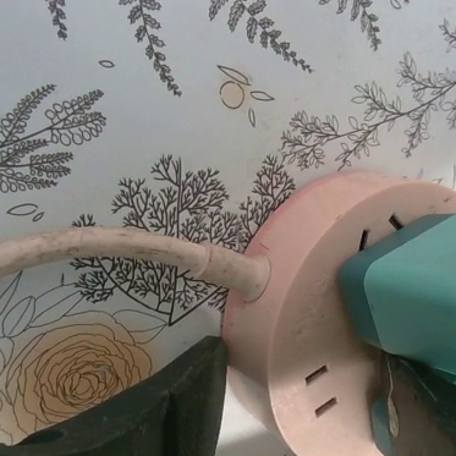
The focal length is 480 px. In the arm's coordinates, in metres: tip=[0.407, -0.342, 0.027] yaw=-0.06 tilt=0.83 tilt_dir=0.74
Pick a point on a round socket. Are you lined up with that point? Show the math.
Round socket: at (301, 349)
Going straight down, the gripper lands at: (300, 348)
Gap right in the picture ≈ -0.008 m
Gap up in the picture ≈ 0.007 m
Picture right, in the arm's axes = (cos(yaw), sin(yaw)) = (cos(-0.06), sin(-0.06)) = (0.998, -0.060)
Picture up, in the arm's axes = (-sin(yaw), cos(yaw)) = (0.060, 0.998)
Move = gap right * picture right + gap up * picture up = -0.008 * (0.998, -0.060) + 0.007 * (0.060, 0.998) = (-0.008, 0.007) m
New position = tip + move = (0.407, -0.342) + (-0.008, 0.007) = (0.399, -0.335) m
Distance to move = sqrt((-0.008)^2 + 0.007^2) = 0.011 m
Lined up (within 0.02 m)? 0.011 < 0.02, so yes
